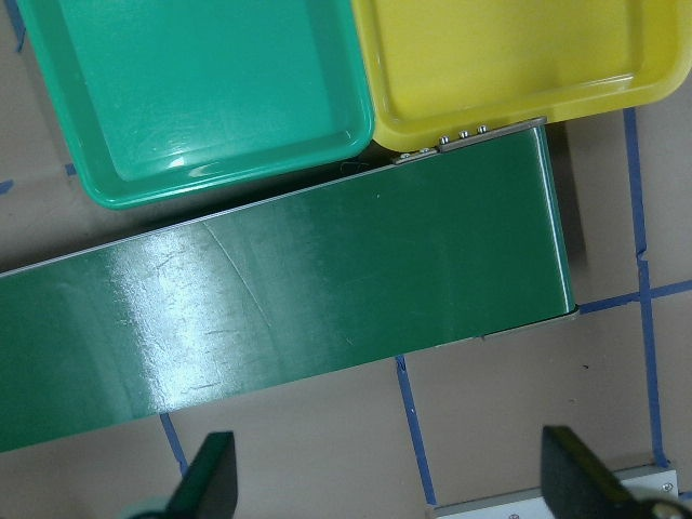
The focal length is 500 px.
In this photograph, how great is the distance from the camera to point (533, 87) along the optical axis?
0.42 meters

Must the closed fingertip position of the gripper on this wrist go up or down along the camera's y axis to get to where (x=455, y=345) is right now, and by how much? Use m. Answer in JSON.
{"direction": "down", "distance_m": 0.025}

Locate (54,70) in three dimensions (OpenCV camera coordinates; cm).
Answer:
(-23.7, -15.2, 40.3)

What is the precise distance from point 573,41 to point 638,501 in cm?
39.9

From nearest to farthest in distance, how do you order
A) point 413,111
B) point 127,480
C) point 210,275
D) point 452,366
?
point 210,275, point 413,111, point 452,366, point 127,480

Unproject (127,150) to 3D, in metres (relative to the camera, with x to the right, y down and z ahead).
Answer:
(-0.192, -0.095, 0.437)

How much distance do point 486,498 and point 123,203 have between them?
46.2 cm

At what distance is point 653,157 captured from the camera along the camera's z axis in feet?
1.43

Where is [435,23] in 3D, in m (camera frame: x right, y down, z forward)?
(0.071, -0.192, 0.409)

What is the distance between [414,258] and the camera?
0.39 metres

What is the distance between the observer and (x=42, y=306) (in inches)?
15.85

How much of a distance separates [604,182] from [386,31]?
23.0cm

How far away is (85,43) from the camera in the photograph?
16.31 inches

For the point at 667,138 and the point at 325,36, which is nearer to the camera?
the point at 325,36

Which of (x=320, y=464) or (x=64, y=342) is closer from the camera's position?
(x=64, y=342)

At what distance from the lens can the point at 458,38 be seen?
411 mm

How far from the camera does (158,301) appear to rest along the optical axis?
0.40 metres

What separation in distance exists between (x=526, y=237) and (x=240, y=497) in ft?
1.31

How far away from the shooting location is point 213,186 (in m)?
0.42

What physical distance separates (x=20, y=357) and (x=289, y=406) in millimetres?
240

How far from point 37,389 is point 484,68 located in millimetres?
460

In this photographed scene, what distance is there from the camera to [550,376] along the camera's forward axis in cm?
49.4

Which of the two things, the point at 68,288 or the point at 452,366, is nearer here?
the point at 68,288

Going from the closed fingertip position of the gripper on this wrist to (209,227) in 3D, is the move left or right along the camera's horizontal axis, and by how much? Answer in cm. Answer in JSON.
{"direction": "left", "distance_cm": 11.9}

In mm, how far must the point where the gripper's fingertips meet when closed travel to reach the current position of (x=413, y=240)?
242

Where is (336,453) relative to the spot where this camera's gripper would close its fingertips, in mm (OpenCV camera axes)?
(-24, 142, 359)

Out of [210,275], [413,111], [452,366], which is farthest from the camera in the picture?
[452,366]
